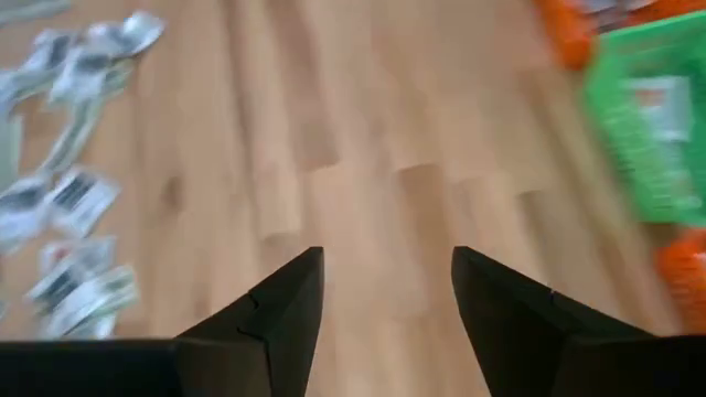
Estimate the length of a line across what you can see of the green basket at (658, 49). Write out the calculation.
Actual span ≈ 14.6 cm
Edges: (645, 24), (645, 220)
Apparent span = 220 - 24 = 196 px
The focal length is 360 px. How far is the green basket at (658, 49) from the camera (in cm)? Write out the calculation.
Distance from the camera = focal length · actual span / apparent span = 360 · 14.6 / 196 = 26.8 cm
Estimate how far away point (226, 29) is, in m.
0.36
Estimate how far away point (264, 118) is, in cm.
32.9
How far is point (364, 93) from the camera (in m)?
0.33
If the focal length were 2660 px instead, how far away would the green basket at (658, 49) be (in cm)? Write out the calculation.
Distance from the camera = focal length · actual span / apparent span = 2660 · 14.6 / 196 = 198.1 cm
